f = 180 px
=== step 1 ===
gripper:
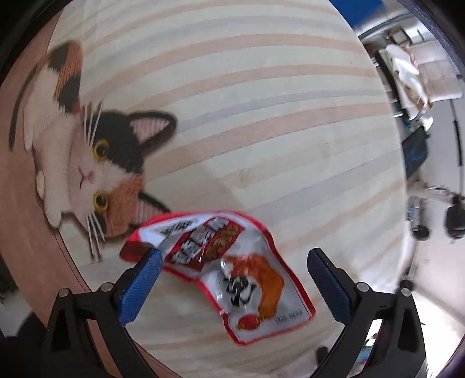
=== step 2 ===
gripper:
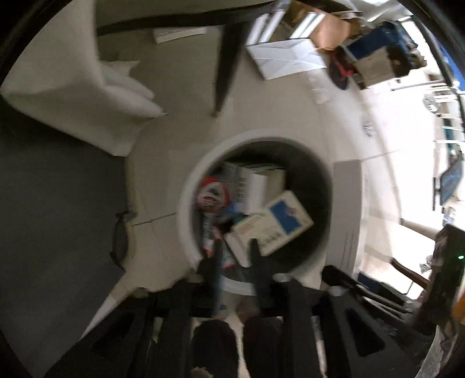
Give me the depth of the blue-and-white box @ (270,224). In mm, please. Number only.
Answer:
285
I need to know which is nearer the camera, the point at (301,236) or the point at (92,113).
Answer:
point at (92,113)
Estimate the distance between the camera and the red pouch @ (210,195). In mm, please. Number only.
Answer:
286
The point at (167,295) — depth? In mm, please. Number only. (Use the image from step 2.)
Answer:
69
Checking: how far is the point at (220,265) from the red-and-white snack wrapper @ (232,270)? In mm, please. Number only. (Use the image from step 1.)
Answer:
10
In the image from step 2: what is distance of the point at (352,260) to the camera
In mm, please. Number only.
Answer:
146
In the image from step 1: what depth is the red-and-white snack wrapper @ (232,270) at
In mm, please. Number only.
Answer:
128
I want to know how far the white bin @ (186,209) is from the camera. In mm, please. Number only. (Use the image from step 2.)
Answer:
213
